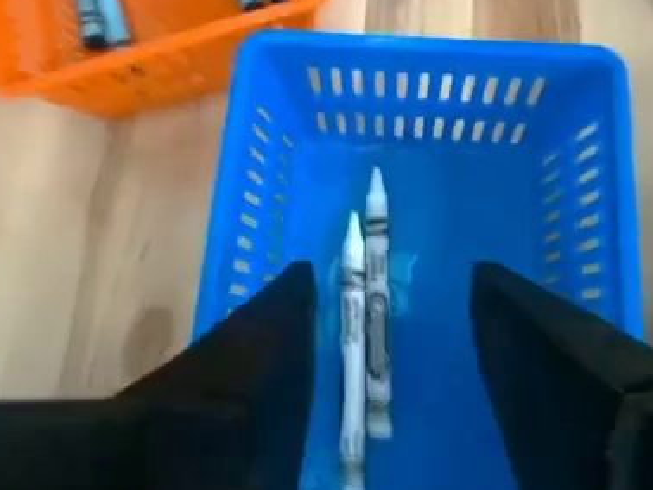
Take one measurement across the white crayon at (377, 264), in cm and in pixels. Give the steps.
Physical size: about 9.4 cm
Edge pixels: (377, 168), (379, 437)
Size in the image = sqrt((379 - 377)^2 + (437 - 168)^2) = 269 px
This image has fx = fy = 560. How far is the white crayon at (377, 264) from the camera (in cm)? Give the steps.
Distance = focal length * physical size / size in the image = 560 * 9.4 / 269 = 19.6 cm
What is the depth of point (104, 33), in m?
0.225
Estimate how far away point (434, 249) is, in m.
0.204
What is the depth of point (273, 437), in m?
0.067
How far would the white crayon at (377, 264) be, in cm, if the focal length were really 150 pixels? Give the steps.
Distance = focal length * physical size / size in the image = 150 * 9.4 / 269 = 5.2 cm
